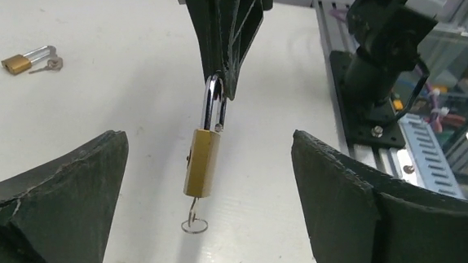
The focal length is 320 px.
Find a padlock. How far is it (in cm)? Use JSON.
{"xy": [202, 154], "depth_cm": 18.6}
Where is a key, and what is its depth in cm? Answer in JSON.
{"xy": [55, 63], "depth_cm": 44.9}
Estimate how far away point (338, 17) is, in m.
0.634
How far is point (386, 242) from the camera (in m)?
0.070
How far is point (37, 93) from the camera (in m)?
0.410
